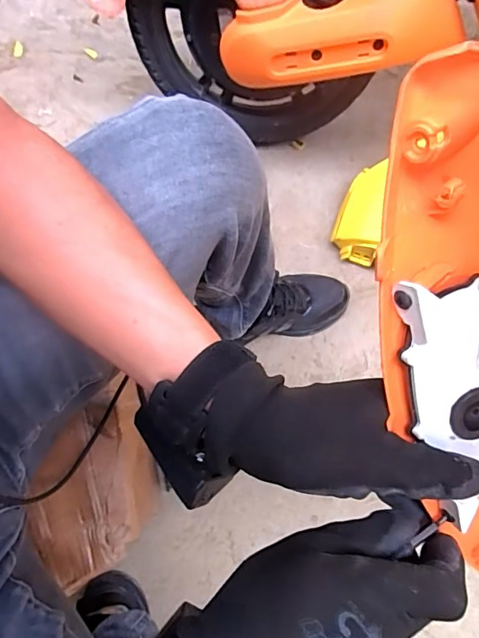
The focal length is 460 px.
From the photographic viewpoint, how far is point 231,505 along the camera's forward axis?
68.8 centimetres

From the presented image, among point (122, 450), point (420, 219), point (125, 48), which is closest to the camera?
point (420, 219)

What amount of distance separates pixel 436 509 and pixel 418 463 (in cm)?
7.4

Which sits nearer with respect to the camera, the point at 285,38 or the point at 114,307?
the point at 114,307

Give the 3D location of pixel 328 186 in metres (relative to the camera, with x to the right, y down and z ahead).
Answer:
(0.163, -0.236, 0.862)

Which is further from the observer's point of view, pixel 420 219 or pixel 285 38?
pixel 285 38

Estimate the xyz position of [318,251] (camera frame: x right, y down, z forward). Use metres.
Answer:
(0.140, -0.115, 0.823)

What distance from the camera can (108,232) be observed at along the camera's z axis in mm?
257

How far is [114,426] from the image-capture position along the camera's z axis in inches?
21.49

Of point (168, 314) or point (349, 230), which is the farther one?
point (349, 230)

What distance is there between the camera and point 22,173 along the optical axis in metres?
0.252

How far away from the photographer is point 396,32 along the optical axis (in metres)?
0.611

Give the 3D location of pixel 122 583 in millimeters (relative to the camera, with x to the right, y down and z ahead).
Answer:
(-170, 383, 627)

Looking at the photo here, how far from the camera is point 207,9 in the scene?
2.317 feet

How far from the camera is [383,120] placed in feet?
2.978

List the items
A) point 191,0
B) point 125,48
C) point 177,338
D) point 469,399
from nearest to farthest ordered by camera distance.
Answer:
point 469,399 < point 177,338 < point 191,0 < point 125,48

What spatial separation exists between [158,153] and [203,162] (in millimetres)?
28

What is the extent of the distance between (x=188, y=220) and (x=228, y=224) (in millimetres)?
32

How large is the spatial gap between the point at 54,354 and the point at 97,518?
23.6 cm

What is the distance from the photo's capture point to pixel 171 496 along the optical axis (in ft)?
2.299

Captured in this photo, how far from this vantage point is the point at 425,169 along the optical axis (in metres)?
0.182

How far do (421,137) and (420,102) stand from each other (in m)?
0.012

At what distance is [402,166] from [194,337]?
0.412ft
